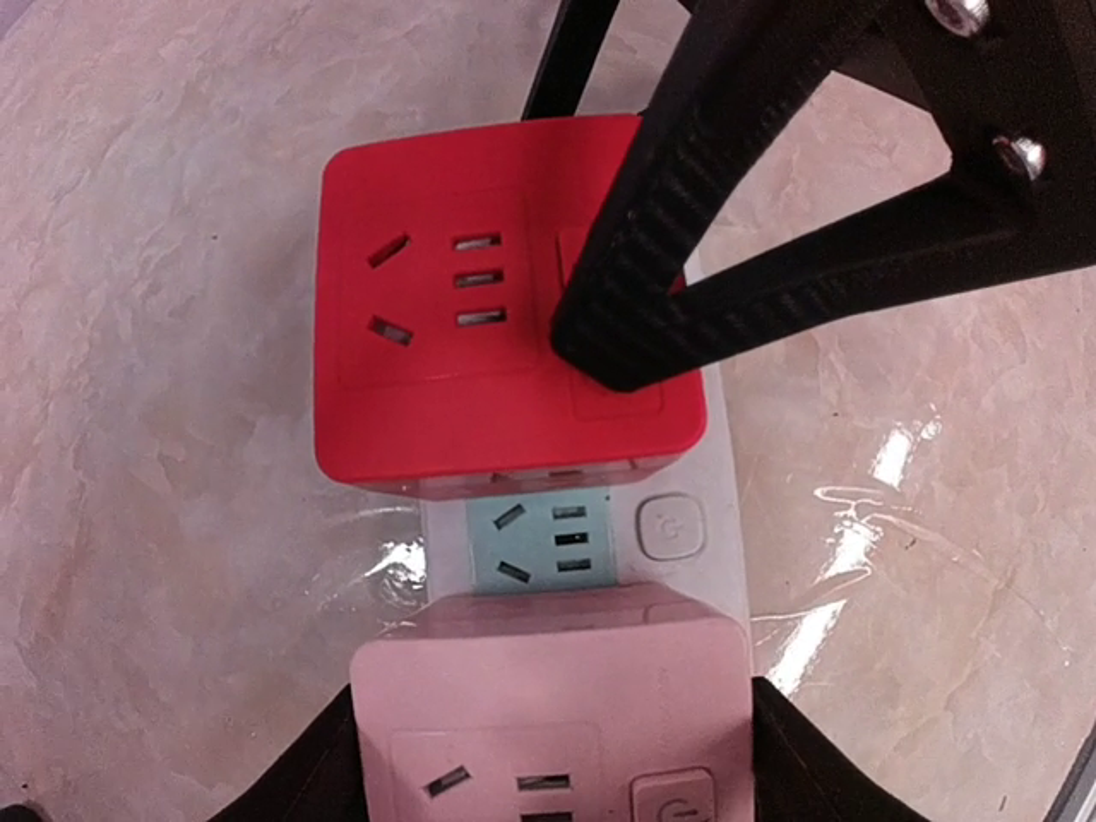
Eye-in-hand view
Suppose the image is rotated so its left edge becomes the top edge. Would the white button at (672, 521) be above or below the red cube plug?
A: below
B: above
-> A
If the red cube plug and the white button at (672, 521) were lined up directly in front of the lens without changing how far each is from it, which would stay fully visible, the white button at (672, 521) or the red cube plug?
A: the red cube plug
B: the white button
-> A
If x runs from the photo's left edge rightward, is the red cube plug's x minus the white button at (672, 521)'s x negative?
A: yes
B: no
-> A
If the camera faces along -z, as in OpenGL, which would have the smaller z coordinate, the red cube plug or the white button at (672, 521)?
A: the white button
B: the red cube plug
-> A
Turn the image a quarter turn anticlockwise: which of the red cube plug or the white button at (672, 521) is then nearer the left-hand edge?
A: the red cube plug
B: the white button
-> A
